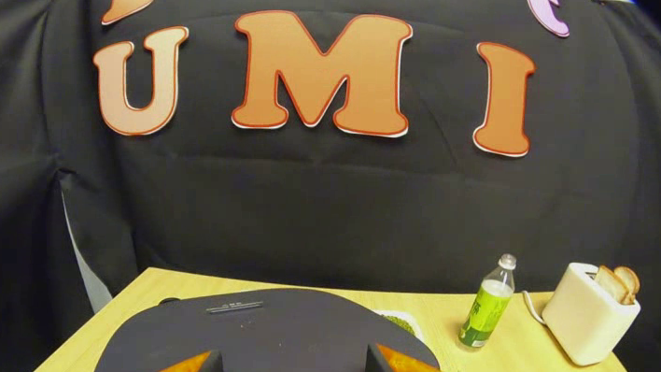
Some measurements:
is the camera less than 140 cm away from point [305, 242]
Yes
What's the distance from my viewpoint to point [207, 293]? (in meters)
I'd say 0.612 m.
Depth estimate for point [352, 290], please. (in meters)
0.732 m, roughly.
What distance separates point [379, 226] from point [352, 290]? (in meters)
About 0.212 m apart.
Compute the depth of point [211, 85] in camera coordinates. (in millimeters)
I'd say 615 mm.
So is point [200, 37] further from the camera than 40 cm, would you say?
Yes
